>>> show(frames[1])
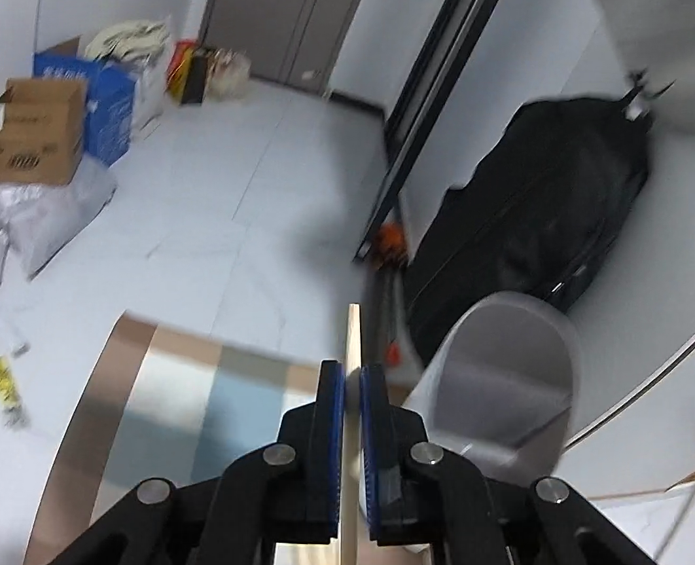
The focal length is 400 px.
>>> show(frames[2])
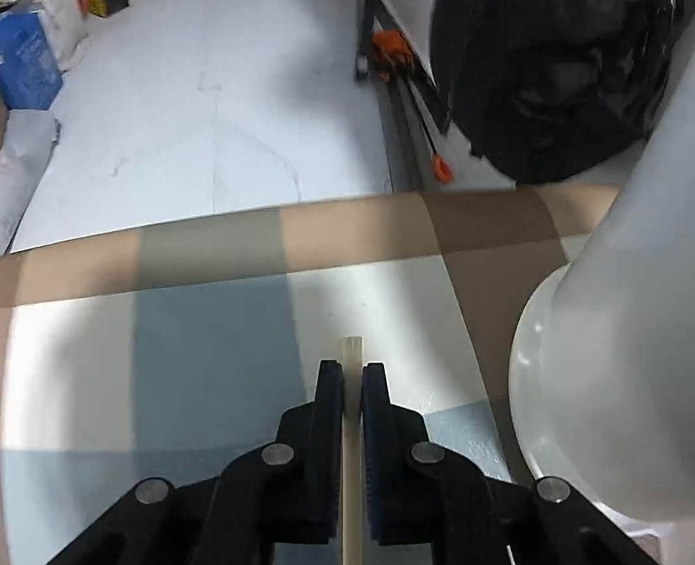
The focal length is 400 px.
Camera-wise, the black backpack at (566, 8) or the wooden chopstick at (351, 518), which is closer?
The wooden chopstick.
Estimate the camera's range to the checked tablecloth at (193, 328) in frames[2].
About 0.136 metres.
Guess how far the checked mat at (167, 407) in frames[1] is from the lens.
About 0.283 metres.
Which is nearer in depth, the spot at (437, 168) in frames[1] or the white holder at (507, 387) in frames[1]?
The white holder at (507, 387) in frames[1].
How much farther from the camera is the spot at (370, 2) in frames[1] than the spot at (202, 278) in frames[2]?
1.698 metres.
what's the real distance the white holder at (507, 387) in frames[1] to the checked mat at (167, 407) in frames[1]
About 0.248 metres.
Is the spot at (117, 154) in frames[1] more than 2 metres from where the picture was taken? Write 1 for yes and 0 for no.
0
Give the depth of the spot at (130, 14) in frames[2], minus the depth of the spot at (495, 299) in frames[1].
0.856 metres.
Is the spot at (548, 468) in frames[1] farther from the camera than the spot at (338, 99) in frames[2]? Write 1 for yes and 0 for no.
0
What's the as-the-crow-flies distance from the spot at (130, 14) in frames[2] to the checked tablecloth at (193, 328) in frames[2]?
About 1.587 metres.
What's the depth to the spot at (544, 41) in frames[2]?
About 0.252 metres.
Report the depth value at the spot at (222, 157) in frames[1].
About 1.367 metres.
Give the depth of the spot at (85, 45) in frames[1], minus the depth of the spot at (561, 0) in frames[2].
0.779 metres.
